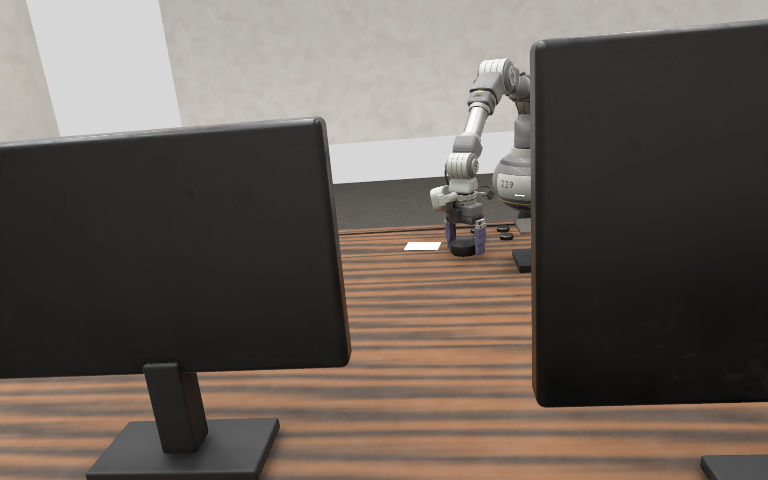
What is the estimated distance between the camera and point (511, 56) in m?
10.301

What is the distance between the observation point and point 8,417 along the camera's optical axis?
0.938 metres

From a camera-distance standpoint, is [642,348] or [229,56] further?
[229,56]

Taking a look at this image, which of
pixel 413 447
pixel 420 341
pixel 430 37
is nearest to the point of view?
pixel 413 447

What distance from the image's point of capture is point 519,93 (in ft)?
5.757

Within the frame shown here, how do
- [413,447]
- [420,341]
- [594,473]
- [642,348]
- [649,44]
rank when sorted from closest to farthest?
[649,44], [642,348], [594,473], [413,447], [420,341]

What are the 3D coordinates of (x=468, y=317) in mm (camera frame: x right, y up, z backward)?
(175, -161, -1156)

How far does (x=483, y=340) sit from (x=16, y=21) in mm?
7660

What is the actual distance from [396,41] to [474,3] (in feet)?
5.083

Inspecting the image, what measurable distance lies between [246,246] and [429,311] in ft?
1.979

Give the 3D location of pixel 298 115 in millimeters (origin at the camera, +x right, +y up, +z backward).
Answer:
(-1679, 2444, -10937)

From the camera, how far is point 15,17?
21.540 ft

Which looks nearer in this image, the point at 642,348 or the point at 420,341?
the point at 642,348

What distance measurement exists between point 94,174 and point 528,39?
10608 millimetres

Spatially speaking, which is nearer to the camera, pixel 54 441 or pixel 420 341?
pixel 54 441

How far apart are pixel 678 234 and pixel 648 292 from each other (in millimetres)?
63

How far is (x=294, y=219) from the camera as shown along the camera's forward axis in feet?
2.175

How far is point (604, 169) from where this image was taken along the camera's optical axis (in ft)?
1.702

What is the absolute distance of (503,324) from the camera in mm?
1112

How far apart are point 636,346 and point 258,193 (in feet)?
1.464

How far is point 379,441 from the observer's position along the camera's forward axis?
0.796 m

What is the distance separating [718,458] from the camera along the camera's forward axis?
0.679 m

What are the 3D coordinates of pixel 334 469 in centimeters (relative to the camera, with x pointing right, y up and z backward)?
(-6.6, -30.8, -74.8)
